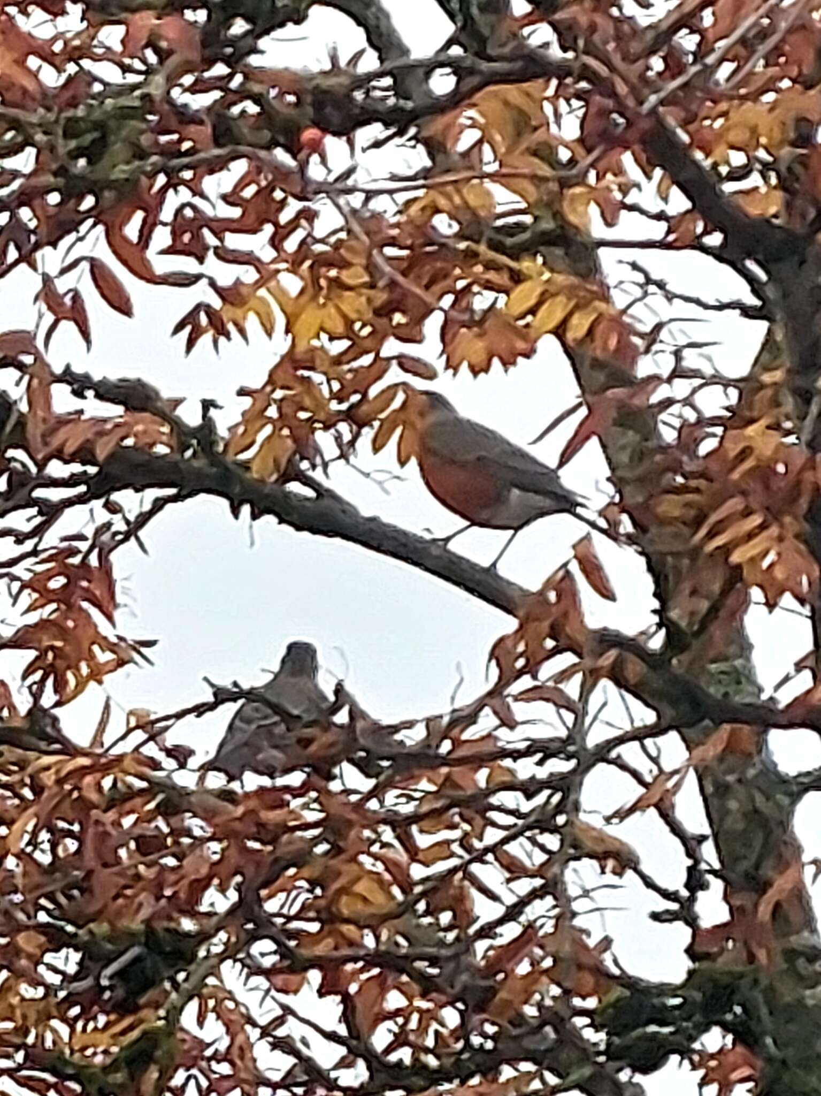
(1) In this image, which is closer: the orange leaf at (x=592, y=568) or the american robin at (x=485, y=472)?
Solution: the orange leaf
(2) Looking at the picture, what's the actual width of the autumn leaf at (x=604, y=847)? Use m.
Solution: roughly 0.03 metres
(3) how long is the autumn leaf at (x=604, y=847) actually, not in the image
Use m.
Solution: roughly 0.07 metres
